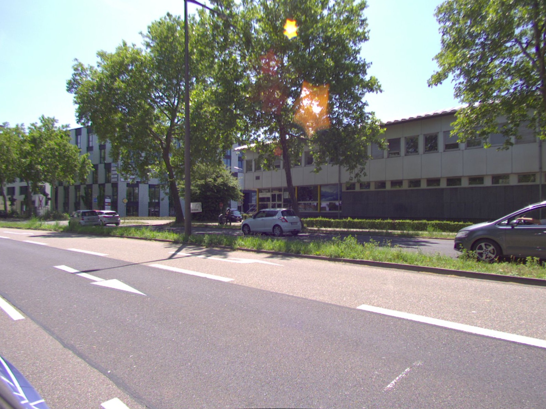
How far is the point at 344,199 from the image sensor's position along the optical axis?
32089 millimetres

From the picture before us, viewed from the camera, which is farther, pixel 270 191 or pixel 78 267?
pixel 270 191

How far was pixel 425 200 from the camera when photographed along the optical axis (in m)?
26.9

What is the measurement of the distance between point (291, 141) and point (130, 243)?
1305 cm

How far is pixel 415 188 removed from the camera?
1082 inches

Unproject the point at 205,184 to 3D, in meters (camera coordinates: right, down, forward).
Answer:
(-8.67, -2.49, 44.07)

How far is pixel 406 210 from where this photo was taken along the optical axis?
91.6ft

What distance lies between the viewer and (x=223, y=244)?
1314cm

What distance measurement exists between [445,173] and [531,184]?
5321mm

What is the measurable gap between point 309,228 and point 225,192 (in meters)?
28.5

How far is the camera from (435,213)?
26360mm

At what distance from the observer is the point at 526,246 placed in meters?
8.59

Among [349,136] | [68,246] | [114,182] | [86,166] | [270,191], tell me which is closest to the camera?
[68,246]

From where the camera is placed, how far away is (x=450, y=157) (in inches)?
993

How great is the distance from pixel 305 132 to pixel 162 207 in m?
53.6

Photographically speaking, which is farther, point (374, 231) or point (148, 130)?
point (148, 130)

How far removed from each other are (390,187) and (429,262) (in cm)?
2218

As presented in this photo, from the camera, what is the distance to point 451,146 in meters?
26.8

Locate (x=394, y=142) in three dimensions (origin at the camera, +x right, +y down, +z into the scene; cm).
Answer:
(1017, -501, 2830)

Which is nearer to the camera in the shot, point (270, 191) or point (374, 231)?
point (374, 231)

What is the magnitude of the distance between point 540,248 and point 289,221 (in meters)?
11.0

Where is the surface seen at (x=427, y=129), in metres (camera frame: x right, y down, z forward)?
(12.14, -5.74, 26.45)

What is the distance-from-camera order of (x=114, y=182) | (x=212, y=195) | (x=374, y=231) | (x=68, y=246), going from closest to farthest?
(x=68, y=246) < (x=374, y=231) < (x=212, y=195) < (x=114, y=182)
